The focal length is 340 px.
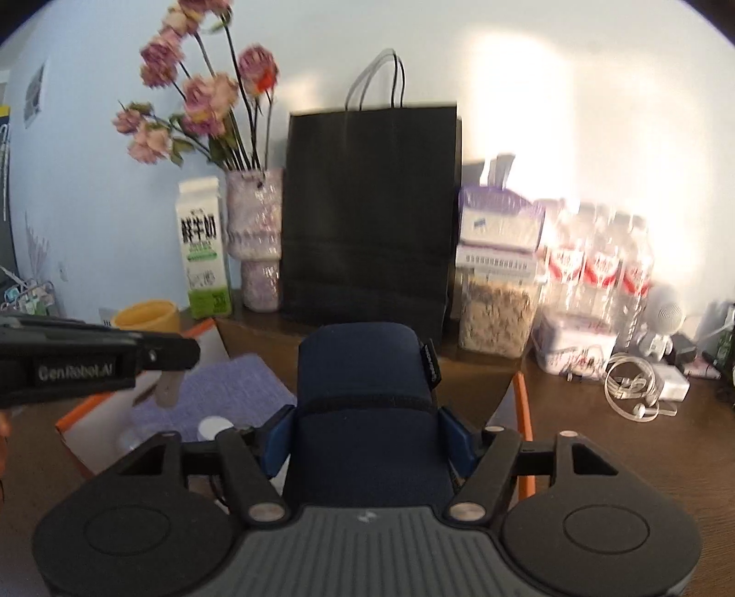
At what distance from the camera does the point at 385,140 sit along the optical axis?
0.396 meters

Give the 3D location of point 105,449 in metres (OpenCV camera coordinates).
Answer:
(-0.222, 0.099, 0.212)

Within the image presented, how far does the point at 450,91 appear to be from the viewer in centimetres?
41.5

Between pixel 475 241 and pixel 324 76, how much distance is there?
390 mm

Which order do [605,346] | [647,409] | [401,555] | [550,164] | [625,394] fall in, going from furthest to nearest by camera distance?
1. [550,164]
2. [605,346]
3. [625,394]
4. [647,409]
5. [401,555]

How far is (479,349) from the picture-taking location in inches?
17.76

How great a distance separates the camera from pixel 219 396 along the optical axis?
26.5 centimetres

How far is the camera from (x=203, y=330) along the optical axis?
345 mm

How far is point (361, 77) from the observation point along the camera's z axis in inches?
17.41

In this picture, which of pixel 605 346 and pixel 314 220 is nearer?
pixel 605 346

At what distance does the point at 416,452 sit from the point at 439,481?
0.013 meters

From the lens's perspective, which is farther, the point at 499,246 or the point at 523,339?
the point at 523,339

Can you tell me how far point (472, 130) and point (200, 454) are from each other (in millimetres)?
524

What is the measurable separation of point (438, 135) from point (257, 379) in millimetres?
343

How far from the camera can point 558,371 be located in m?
0.398

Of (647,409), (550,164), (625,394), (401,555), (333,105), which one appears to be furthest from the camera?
(333,105)

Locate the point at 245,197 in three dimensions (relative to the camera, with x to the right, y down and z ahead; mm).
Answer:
(-190, -207, 474)

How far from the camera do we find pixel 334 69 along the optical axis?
0.447m

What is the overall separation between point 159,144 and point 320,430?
0.523 meters

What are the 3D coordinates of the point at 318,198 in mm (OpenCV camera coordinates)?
(-72, -191, 459)

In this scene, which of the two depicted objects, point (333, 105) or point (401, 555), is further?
point (333, 105)

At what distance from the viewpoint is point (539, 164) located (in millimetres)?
419

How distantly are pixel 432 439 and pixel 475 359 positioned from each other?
13.43 inches
